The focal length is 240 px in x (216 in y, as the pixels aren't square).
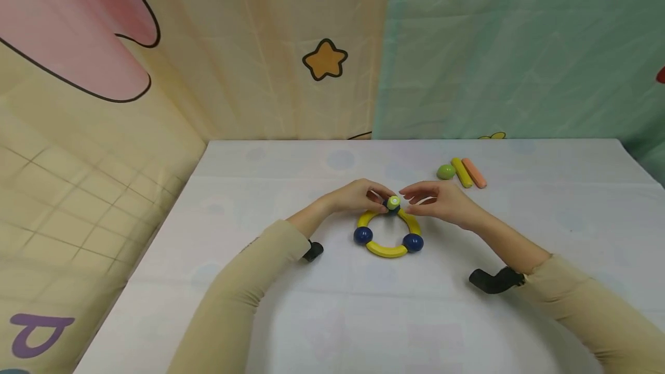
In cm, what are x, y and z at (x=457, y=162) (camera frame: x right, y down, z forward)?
(27.6, -6.2, 54.3)

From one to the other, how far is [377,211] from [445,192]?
0.412 ft

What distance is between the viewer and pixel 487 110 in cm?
53.5

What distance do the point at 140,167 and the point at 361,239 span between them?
47.0 cm

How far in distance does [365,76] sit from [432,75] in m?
0.129

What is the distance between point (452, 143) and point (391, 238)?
0.333 metres

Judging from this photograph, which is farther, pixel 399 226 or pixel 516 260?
pixel 399 226

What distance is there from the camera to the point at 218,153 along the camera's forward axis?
0.617 meters

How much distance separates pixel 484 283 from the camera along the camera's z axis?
1.152ft

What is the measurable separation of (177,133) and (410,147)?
21.61 inches

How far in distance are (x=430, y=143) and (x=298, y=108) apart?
337mm

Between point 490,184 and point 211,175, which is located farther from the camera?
point 211,175

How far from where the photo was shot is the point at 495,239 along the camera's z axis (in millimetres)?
330

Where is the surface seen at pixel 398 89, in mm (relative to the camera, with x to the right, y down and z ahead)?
(132, -225, 500)

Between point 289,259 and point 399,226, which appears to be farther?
point 399,226

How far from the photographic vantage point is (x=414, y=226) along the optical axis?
447 millimetres

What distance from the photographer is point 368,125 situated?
595 millimetres

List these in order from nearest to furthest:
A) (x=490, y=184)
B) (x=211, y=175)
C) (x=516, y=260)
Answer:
(x=516, y=260)
(x=490, y=184)
(x=211, y=175)

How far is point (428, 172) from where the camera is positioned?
20.91 inches

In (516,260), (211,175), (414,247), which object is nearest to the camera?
(516,260)

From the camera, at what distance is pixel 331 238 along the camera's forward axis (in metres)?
0.450

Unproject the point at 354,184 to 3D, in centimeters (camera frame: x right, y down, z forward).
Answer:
(3.4, -0.5, 42.7)

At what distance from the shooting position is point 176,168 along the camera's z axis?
1.837 feet
